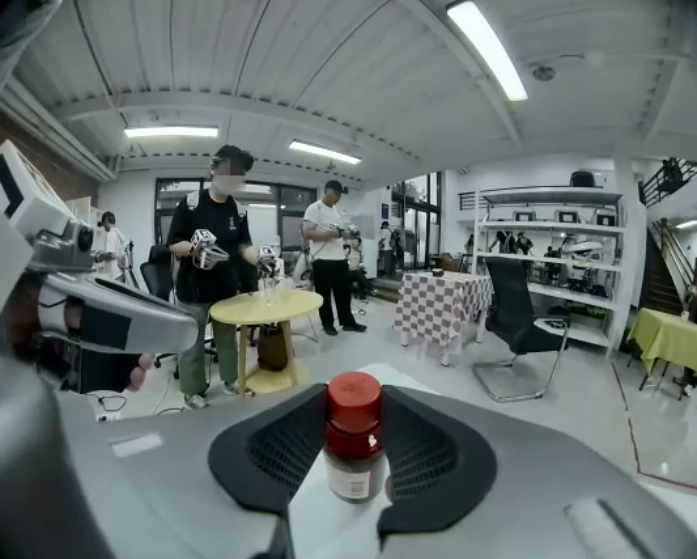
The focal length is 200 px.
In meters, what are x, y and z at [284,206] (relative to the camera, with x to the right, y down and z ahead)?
(-1.584, -1.818, 4.653)

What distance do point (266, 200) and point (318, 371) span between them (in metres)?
4.279

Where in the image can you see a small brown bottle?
(355,444)

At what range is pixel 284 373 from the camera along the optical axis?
1.108 m

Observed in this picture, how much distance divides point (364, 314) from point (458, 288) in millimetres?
1786

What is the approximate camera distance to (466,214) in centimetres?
591.7

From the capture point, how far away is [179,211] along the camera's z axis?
770 millimetres

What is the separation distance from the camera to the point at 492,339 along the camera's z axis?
1.972m

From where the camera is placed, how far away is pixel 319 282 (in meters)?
2.254

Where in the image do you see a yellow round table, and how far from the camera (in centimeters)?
[263, 308], 91.1 centimeters

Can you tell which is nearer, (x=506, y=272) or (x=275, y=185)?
(x=506, y=272)

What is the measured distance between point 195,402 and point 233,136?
3.643m

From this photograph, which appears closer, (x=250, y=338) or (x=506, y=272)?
(x=506, y=272)

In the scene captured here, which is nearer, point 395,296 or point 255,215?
point 395,296

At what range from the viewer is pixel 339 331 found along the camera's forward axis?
2.395 metres

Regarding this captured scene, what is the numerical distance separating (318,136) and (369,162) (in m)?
1.392

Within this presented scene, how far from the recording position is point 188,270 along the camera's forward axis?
879 millimetres

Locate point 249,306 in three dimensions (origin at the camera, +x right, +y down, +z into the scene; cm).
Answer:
(-50.6, 13.5, 93.9)

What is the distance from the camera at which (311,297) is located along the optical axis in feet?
3.659
